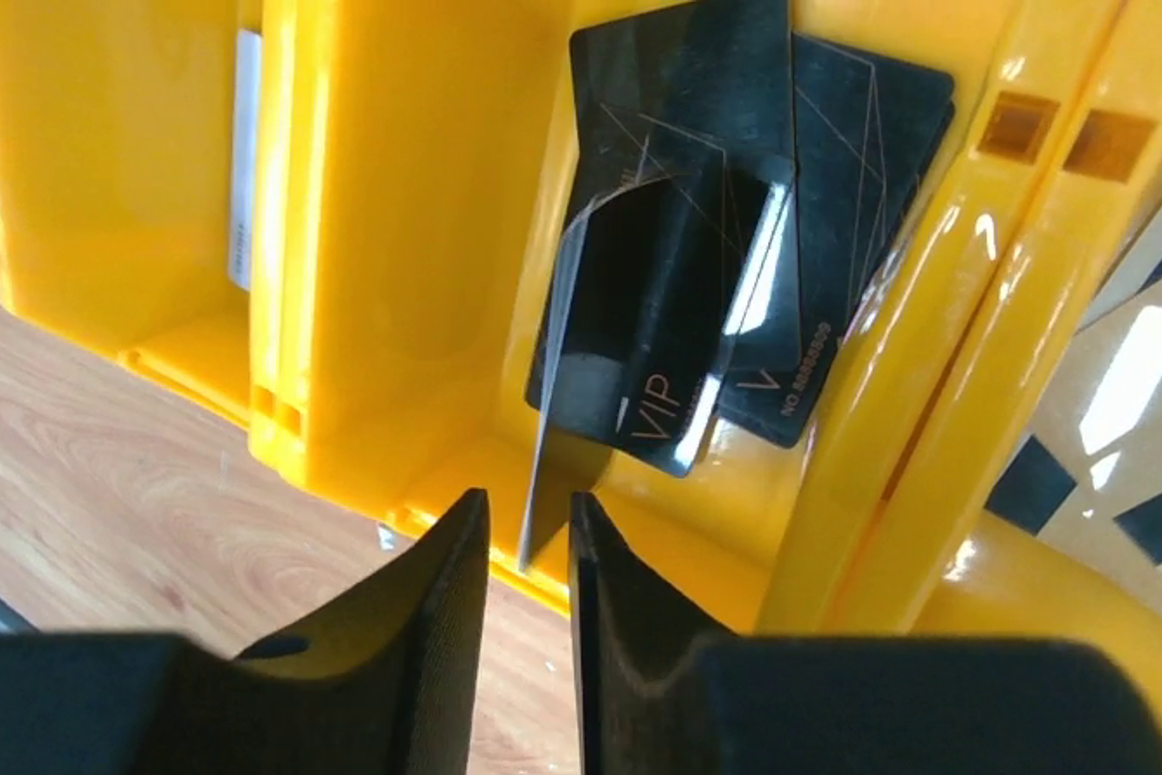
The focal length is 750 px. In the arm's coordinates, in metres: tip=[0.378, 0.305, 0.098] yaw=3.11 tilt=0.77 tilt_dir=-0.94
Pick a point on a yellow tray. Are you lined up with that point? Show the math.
Yellow tray: at (387, 208)
Going straight down, the gripper lands at: (659, 426)
Error right in the picture ≈ -0.040 m
Error up in the picture ≈ 0.057 m
Picture right, in the arm's axes = (cos(yaw), sin(yaw)) = (cos(3.11), sin(3.11)) = (-1.000, 0.032)
Picture up, in the arm's axes = (-sin(yaw), cos(yaw)) = (-0.032, -1.000)
Move = error right × picture right + error up × picture up = -0.040 × (-1.000, 0.032) + 0.057 × (-0.032, -1.000) = (0.038, -0.058) m
Goal = tip + move = (0.378, 0.305) + (0.038, -0.058) = (0.416, 0.247) m
Length of the move = √(0.038² + (-0.058)²) = 0.069 m
Lined up (within 0.02 m)? 0.069 ≥ 0.02, so no
